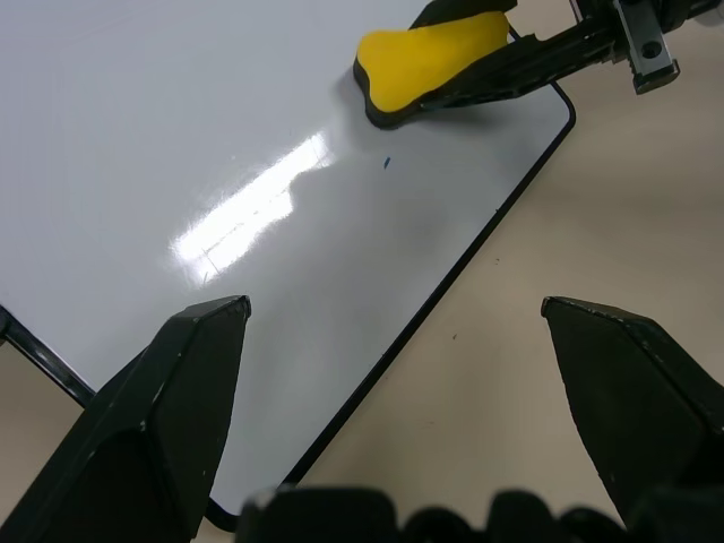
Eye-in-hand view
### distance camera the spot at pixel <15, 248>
120 millimeters

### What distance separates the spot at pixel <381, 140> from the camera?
194 millimeters

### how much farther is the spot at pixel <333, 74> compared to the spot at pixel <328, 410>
40 millimeters

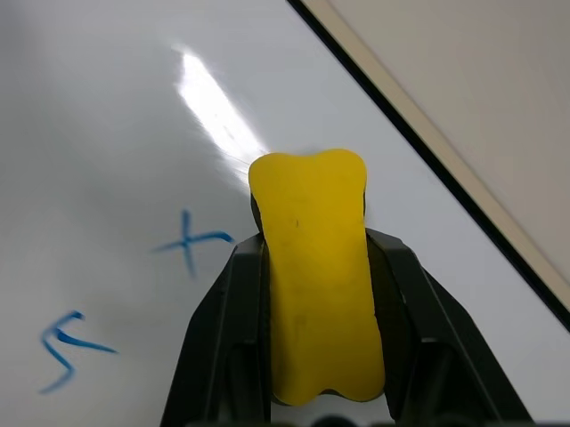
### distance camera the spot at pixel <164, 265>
112 millimeters

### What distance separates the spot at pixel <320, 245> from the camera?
88 millimeters

